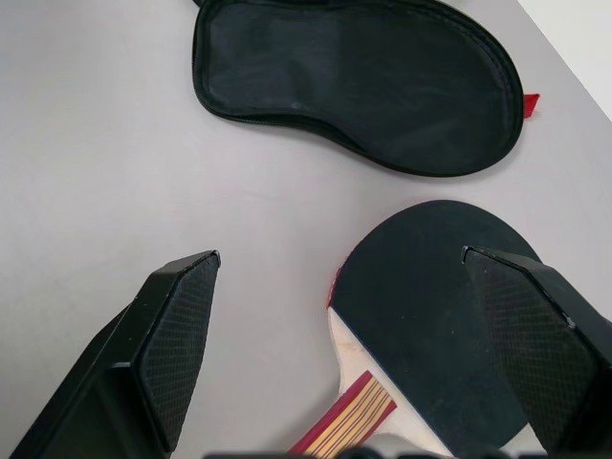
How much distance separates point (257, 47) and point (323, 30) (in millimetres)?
60

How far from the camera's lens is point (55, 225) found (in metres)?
0.227

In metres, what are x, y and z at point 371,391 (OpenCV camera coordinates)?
(0.042, 0.097, 0.225)

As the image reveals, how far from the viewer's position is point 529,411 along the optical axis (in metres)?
0.076

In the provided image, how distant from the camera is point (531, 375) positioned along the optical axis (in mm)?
75

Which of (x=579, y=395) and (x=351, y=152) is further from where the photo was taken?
(x=351, y=152)

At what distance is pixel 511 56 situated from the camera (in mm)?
354

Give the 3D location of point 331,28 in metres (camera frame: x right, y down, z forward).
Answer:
(0.025, -0.168, 0.315)

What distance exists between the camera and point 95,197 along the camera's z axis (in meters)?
0.237

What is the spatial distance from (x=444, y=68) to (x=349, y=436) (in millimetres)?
298

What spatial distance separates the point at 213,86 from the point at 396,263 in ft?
0.604

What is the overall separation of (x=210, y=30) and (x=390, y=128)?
0.160 meters

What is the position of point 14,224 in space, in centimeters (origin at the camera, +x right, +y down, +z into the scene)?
(-17.1, -0.3, 22.2)

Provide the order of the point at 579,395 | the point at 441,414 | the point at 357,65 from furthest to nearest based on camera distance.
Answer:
1. the point at 357,65
2. the point at 441,414
3. the point at 579,395

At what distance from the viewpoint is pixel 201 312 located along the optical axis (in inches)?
3.53

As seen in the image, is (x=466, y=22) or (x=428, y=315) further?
(x=466, y=22)

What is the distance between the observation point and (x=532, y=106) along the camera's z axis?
33.2 cm

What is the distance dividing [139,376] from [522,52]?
428mm

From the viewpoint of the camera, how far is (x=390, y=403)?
0.739 ft

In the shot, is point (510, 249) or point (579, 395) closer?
point (579, 395)

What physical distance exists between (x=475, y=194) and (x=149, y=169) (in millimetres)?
243

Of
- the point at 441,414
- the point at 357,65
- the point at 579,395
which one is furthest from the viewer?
the point at 357,65

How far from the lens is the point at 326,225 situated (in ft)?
0.868
